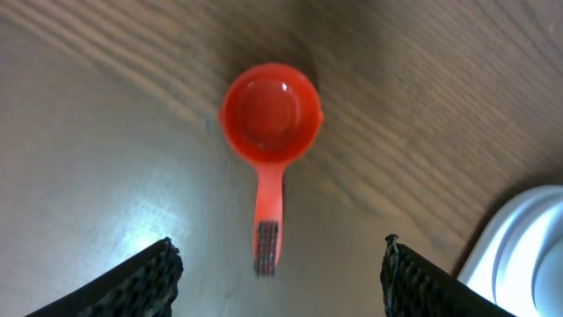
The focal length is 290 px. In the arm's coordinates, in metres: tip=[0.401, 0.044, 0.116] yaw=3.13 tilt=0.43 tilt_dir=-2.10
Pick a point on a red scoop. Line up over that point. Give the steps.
Red scoop: at (270, 114)
Going straight down, the gripper lands at: (245, 189)
Offset right in the image ~ 0.017 m
Offset up in the image ~ 0.055 m
Image right, in the arm's axes = (cos(yaw), sin(yaw)) = (cos(3.13), sin(3.13)) = (-1.000, 0.012)
Image up, in the arm's axes = (-sin(yaw), cos(yaw)) = (-0.012, -1.000)
Move = offset right * image right + offset up * image up = 0.017 * (-1.000, 0.012) + 0.055 * (-0.012, -1.000) = (-0.018, -0.055) m
New position = tip + move = (0.401, 0.044) + (-0.018, -0.055) = (0.383, -0.011) m
Length of the move = sqrt((-0.018)**2 + (-0.055)**2) = 0.058 m
Lined up before moving (within 0.02 m)? 0.058 >= 0.02, so no
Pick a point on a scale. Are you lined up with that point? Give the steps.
Scale: at (528, 251)
Going straight down, the gripper lands at: (245, 189)
Offset right in the image ~ 0.226 m
Offset up in the image ~ -0.052 m
Image right, in the arm's axes = (cos(yaw), sin(yaw)) = (cos(3.13), sin(3.13)) = (-1.000, 0.012)
Image up, in the arm's axes = (-sin(yaw), cos(yaw)) = (-0.012, -1.000)
Move = offset right * image right + offset up * image up = 0.226 * (-1.000, 0.012) + (-0.052) * (-0.012, -1.000) = (-0.225, 0.055) m
New position = tip + move = (0.401, 0.044) + (-0.225, 0.055) = (0.176, 0.099) m
Length of the move = sqrt((-0.225)**2 + 0.055**2) = 0.232 m
Lined up (within 0.02 m)? 0.232 >= 0.02, so no
